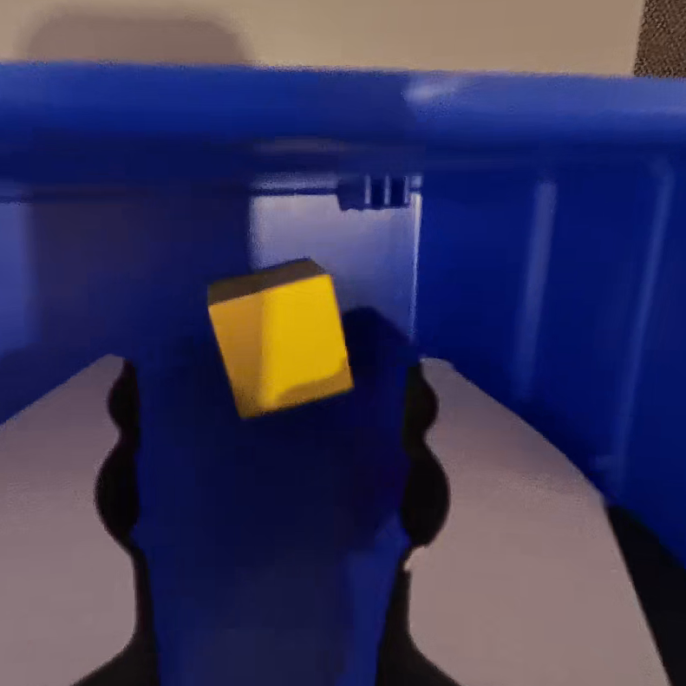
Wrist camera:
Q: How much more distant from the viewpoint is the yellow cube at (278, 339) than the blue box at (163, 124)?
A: 82 millimetres
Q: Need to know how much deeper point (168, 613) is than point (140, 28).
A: 30 millimetres
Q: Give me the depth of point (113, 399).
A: 109 millimetres
